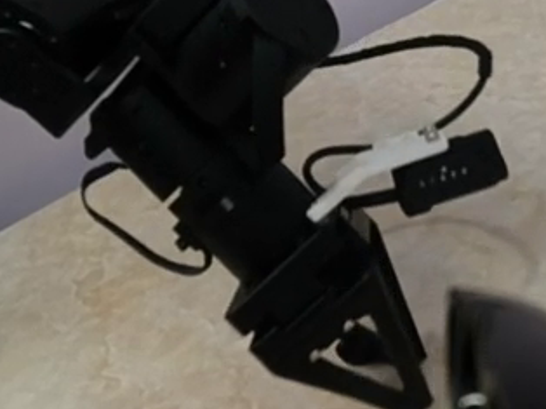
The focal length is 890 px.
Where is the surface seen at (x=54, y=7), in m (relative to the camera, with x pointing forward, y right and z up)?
(0.386, -0.098, 0.087)

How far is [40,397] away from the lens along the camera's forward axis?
589 millimetres

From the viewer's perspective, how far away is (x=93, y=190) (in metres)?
0.85

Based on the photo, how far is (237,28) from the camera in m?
0.36

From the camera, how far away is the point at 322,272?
1.299 feet

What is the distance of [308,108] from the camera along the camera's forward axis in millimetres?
819

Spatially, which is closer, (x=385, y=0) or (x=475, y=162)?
(x=475, y=162)

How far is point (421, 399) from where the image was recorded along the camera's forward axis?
41.5 cm

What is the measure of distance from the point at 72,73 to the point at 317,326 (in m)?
0.16

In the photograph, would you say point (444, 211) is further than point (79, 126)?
No

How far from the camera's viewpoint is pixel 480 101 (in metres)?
0.70

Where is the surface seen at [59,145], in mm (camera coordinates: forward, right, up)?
(896, -218, 60)

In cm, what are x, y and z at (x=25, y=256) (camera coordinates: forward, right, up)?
(77.8, -22.1, -4.7)

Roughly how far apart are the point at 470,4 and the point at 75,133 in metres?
0.43

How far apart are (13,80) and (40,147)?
0.51 m

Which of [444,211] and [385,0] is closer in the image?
[444,211]

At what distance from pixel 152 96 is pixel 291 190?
3.09 inches

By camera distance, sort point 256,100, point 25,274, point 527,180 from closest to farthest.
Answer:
point 256,100, point 527,180, point 25,274

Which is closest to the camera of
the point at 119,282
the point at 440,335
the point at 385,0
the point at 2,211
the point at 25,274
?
the point at 440,335

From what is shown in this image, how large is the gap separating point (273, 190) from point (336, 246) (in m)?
0.04

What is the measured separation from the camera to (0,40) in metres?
0.39

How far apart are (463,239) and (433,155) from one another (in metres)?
0.16

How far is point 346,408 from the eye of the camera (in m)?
0.47
